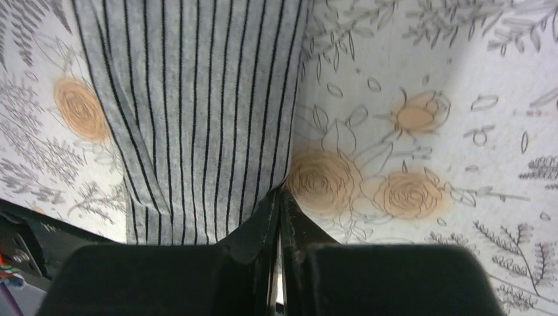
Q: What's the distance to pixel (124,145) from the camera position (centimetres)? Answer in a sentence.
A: The distance from the camera to pixel (124,145) is 14.1 centimetres.
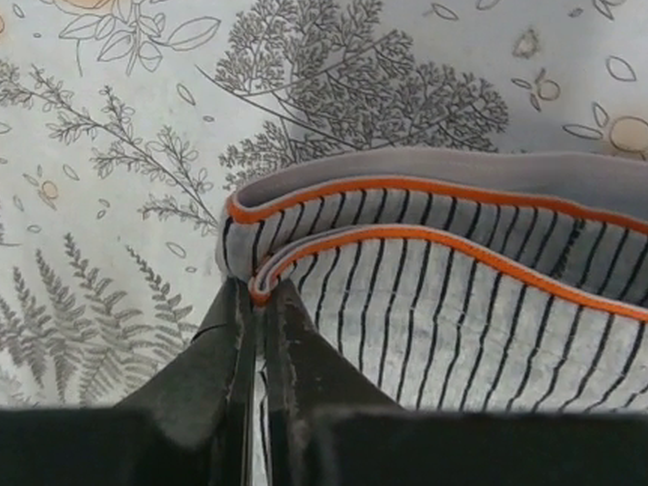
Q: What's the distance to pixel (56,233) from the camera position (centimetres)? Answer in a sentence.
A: The distance from the camera to pixel (56,233) is 25.6 centimetres.
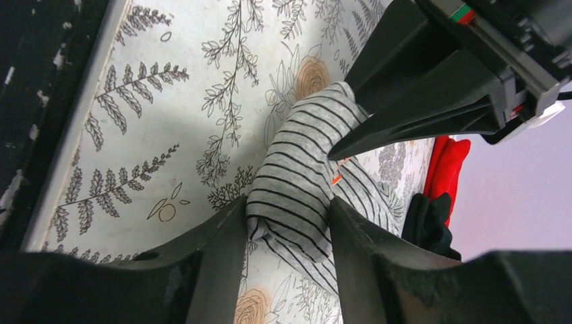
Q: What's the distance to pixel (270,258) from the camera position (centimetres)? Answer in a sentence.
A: The distance from the camera to pixel (270,258) is 17.8 centimetres.
